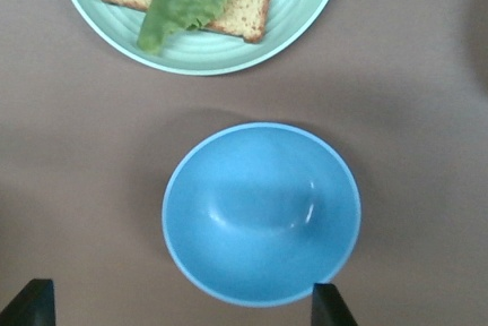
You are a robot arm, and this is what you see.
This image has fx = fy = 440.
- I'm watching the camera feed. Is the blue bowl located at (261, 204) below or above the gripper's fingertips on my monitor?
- Above
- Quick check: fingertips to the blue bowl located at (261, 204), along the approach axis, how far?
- 187 millimeters
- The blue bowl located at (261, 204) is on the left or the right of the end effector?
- Right
